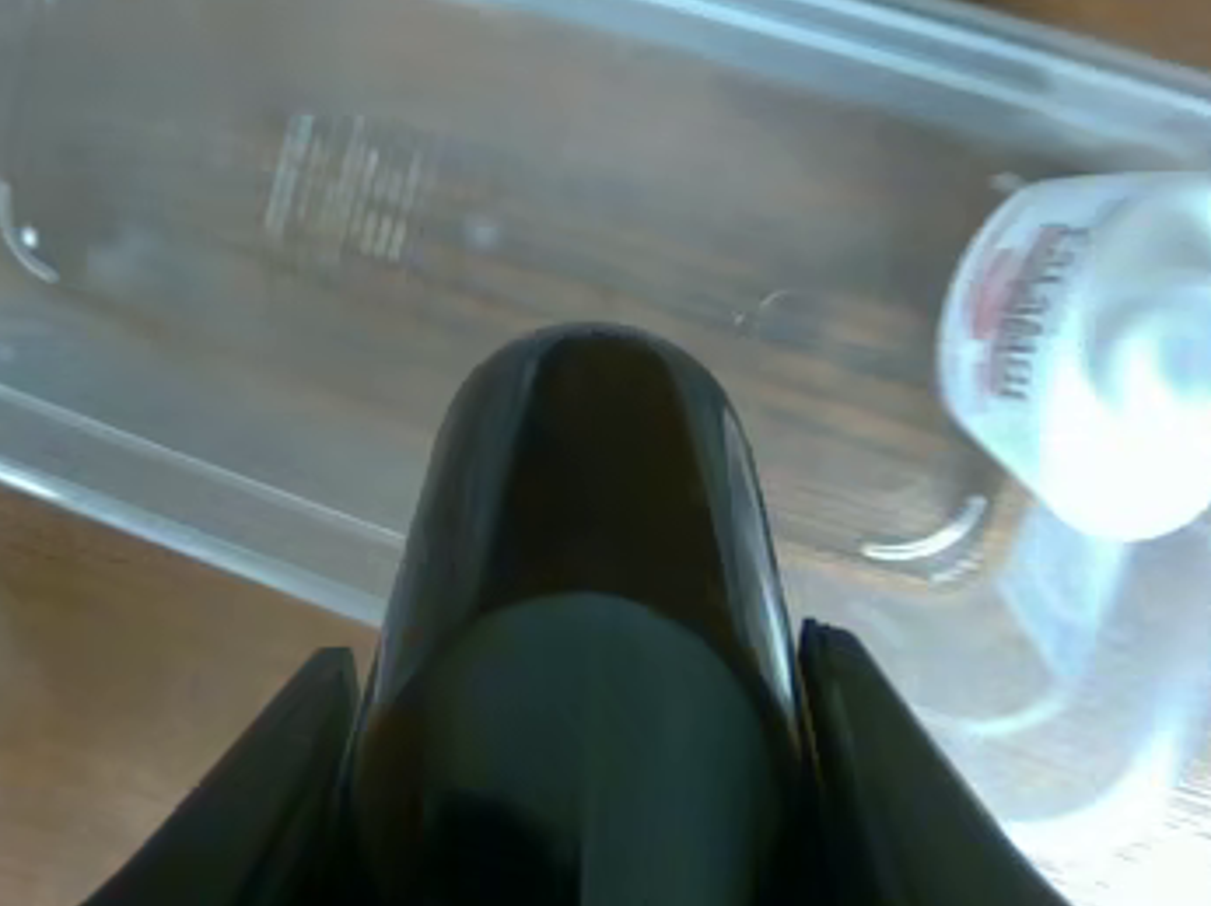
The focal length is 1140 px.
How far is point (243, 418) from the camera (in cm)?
32.2
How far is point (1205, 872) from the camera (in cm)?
28.2
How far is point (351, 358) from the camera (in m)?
0.314
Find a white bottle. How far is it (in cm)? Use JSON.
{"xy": [1170, 383], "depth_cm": 16.8}
